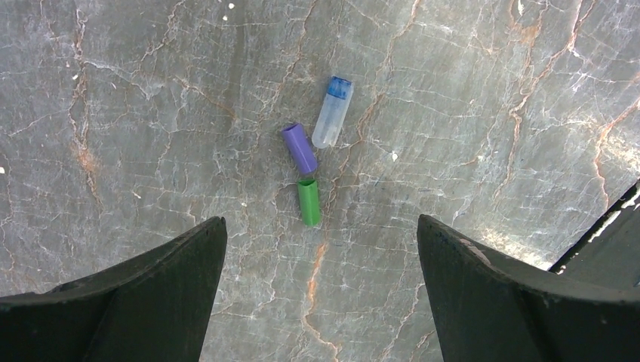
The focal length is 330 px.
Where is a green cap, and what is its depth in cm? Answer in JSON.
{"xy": [307, 185], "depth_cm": 21.2}
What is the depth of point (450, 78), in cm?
19.9
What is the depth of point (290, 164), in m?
0.21
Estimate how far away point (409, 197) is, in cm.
22.7
